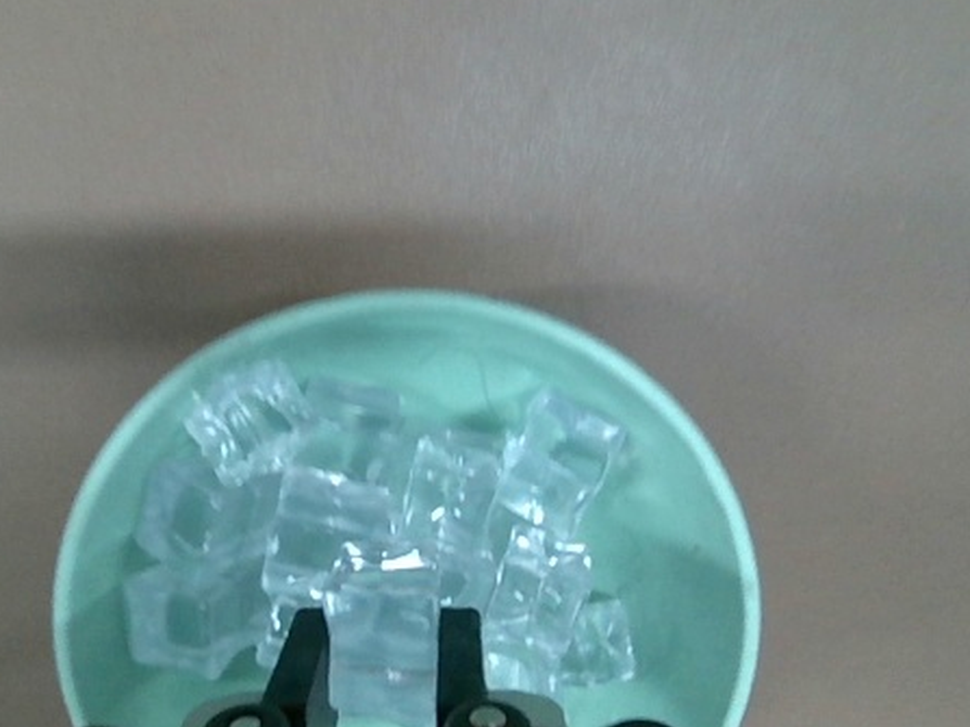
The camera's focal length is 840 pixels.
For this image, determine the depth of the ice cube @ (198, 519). 7.0 inches
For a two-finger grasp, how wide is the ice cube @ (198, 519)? 1.0 inches
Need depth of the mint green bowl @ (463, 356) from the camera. 7.5 inches
